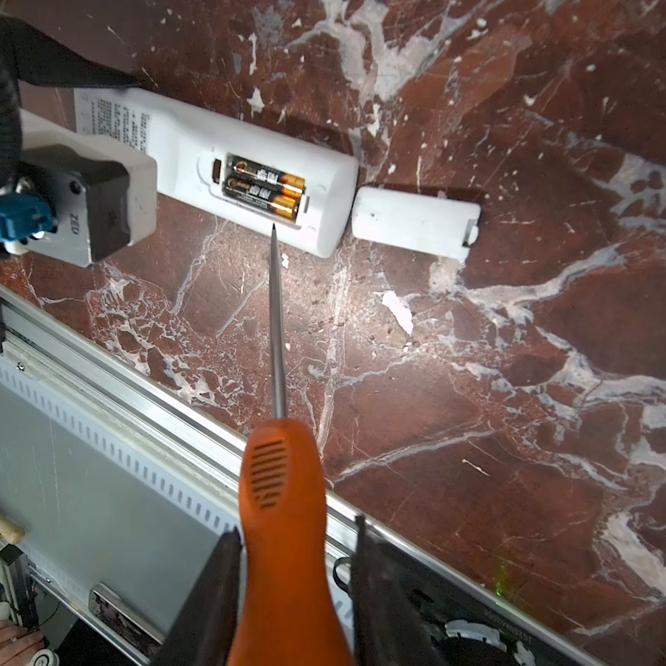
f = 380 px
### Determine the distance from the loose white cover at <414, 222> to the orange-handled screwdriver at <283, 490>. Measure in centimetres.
Roughly 14.6 cm.

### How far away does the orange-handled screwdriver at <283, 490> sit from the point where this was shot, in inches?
Looks like 3.4 in.

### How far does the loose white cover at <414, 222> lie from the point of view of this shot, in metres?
Roughly 0.187 m from the viewpoint.

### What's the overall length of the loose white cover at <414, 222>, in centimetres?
Approximately 6.2 cm.

